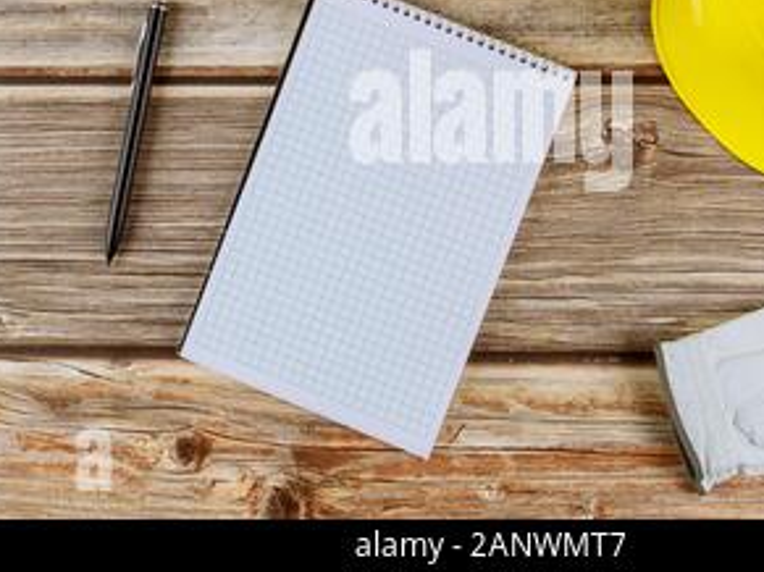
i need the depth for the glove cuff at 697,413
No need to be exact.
about 107 centimetres

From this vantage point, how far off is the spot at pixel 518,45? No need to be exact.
about 108 centimetres

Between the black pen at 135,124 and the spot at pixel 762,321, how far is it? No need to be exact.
about 35 centimetres

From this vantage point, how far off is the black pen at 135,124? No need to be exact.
about 106 centimetres

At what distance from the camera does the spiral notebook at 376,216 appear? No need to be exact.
about 107 centimetres

